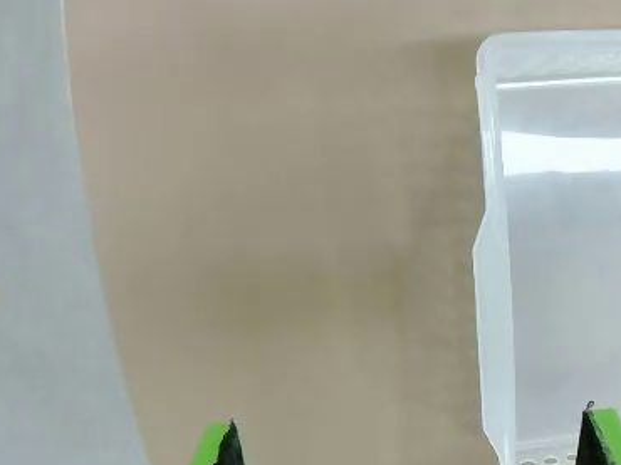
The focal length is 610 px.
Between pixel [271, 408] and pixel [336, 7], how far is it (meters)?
roughly 0.197 m
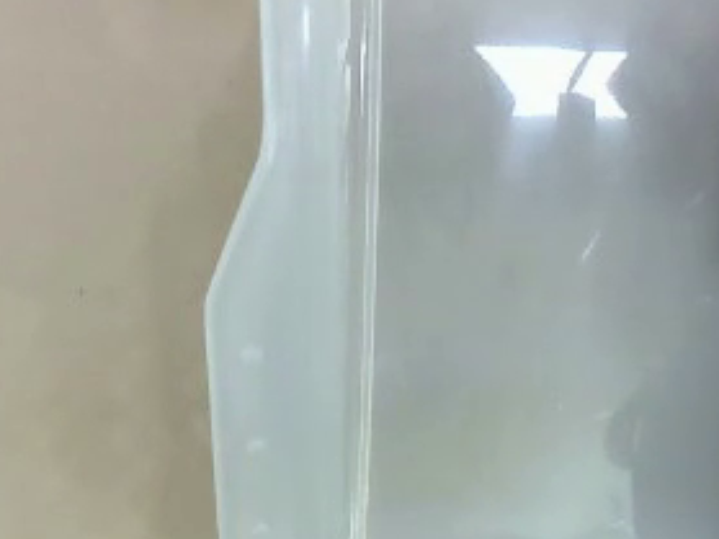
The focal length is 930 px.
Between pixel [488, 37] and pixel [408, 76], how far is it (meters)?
roughly 0.017 m
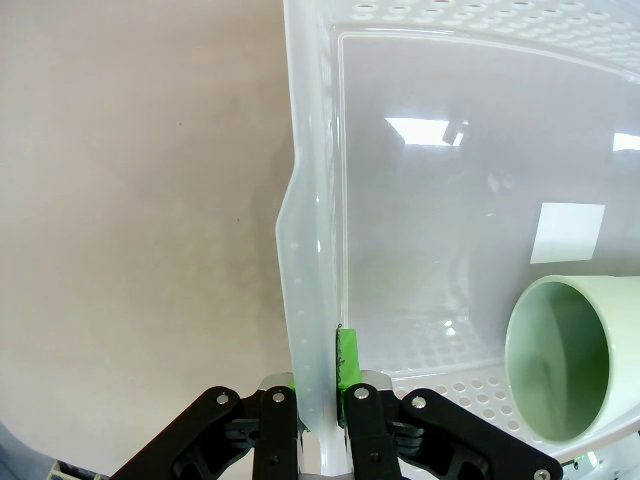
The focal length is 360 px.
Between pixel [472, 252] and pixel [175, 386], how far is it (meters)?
roughly 0.207 m
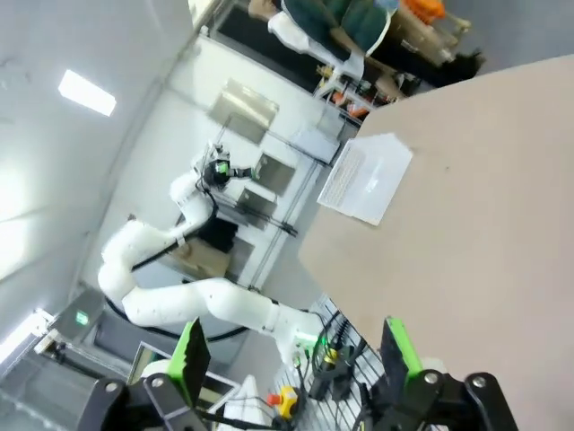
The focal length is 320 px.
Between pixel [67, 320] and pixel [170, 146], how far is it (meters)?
roughly 2.522 m
